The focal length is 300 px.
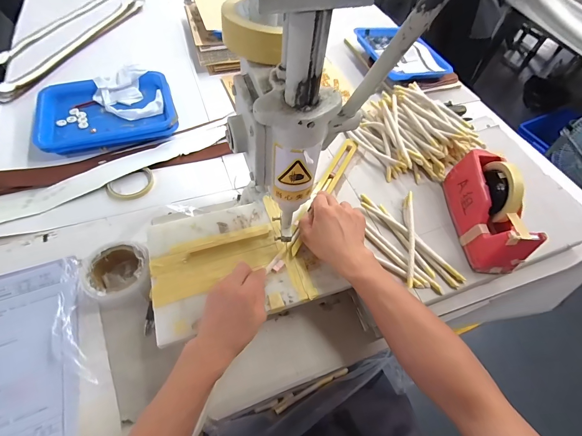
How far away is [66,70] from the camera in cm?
78.3

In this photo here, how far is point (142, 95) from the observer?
2.408ft

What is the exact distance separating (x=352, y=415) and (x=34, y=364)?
1.830 ft

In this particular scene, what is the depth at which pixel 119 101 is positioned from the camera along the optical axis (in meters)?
0.71

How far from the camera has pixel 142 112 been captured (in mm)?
684

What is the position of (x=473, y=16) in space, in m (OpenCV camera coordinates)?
(0.957, -1.056, 1.560)

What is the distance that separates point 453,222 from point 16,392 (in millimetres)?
725

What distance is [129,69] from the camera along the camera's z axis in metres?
0.73

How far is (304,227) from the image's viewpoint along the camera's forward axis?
48.2cm

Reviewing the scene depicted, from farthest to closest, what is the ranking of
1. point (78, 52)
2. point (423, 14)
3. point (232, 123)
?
1. point (78, 52)
2. point (232, 123)
3. point (423, 14)

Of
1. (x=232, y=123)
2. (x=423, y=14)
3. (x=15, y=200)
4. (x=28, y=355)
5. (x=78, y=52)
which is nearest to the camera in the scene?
(x=423, y=14)

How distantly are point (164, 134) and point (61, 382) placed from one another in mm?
500

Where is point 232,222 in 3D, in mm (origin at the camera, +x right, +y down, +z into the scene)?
(-102, 8, 519)

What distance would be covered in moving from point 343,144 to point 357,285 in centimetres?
33.6

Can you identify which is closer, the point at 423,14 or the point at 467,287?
the point at 423,14

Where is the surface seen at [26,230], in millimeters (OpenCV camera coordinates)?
(-471, 22, 531)

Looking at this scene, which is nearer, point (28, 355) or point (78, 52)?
point (28, 355)

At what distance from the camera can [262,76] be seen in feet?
1.02

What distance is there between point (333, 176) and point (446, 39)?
5.295ft

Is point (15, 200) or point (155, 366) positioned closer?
point (155, 366)

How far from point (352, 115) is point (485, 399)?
0.36 m

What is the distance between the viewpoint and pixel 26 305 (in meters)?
0.47

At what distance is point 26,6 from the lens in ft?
3.24
